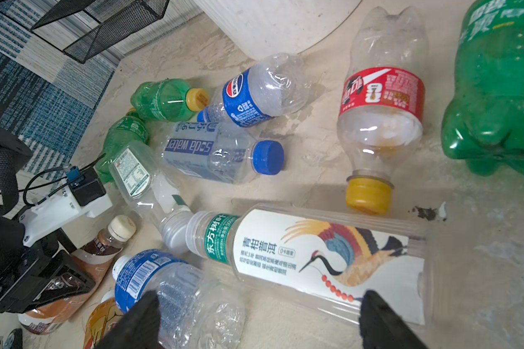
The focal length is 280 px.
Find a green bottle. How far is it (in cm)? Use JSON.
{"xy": [163, 100], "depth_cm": 40.6}
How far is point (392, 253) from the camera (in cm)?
14.6
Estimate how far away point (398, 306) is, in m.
0.137
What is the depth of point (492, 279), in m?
0.169
